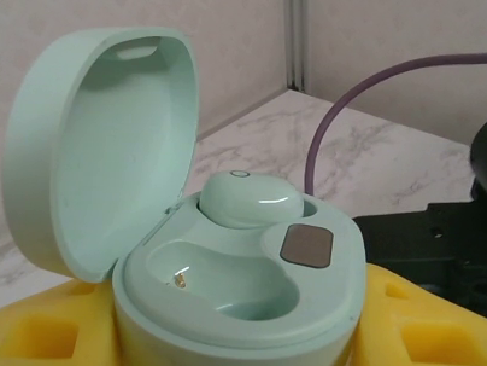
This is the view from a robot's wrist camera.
Where would the lid land, top or bottom, once the image is given a quarter-turn counterclockwise? bottom
Suppose the image were accidentally flipped horizontally. Would the mint green seated earbud at (242, 199) then show up to the right or left of the lid? left
